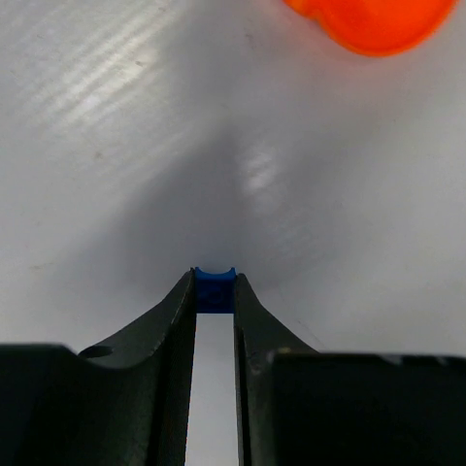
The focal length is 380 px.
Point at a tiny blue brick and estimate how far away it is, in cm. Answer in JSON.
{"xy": [214, 286], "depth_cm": 14.3}
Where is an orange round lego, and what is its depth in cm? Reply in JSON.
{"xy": [378, 28], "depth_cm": 11.8}
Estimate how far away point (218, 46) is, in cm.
13.0
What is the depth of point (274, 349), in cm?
7.9
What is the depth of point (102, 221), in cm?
15.0
